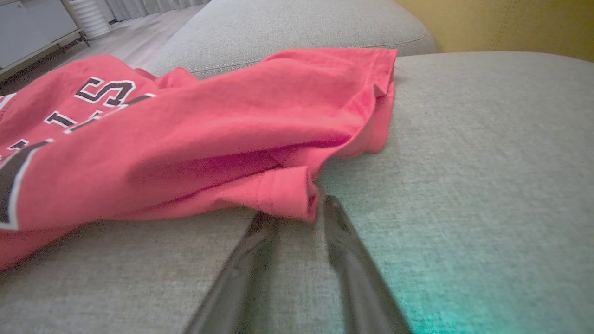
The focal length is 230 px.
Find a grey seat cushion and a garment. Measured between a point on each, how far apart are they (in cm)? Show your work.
Grey seat cushion: at (240, 30), depth ≈ 41.4 cm
Garment: at (132, 145), depth ≈ 7.8 cm
Offset in the image plane ≈ 27.5 cm
Depth offset = 41.4 - 7.8 = 33.6 cm
Distance = √(offset in the image plane² + depth offset²) = √(27.5² + 33.6²) = 43.4 cm
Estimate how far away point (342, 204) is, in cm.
10.3
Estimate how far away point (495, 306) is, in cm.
7.3
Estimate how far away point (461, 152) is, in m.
0.118
